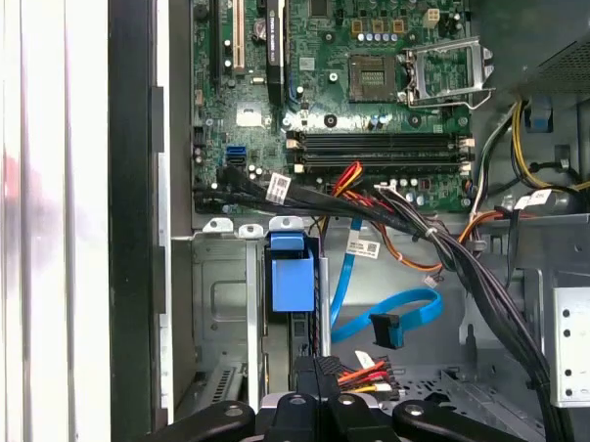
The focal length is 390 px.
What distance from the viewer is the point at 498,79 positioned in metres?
0.314

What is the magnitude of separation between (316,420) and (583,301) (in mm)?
164

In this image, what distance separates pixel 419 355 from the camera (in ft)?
1.159

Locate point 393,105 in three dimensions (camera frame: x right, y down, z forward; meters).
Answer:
(0.087, -0.102, 0.345)

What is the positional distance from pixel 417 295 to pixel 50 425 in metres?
0.341

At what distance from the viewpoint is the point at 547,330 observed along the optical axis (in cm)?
20.4

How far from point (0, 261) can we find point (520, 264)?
1.417 ft

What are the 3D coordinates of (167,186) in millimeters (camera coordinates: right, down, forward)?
(-60, -16, 183)

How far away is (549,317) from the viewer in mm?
201

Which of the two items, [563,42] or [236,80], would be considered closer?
[563,42]

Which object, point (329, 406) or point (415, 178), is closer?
point (329, 406)

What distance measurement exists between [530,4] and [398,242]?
202 mm

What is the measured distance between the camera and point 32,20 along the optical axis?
1.153 feet

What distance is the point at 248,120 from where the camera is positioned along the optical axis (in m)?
0.338

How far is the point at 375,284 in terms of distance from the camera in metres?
0.354

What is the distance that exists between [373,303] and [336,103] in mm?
182

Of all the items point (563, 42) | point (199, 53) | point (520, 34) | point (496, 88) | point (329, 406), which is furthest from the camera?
point (199, 53)

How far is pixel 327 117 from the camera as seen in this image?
1.116 feet

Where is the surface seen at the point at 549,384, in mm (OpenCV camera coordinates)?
(142, 91, 215)

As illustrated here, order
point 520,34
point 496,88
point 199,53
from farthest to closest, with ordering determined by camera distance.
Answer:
point 199,53 → point 496,88 → point 520,34

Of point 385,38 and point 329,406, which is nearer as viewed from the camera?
point 329,406

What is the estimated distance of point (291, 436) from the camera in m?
0.096

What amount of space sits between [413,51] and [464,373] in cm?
29.0
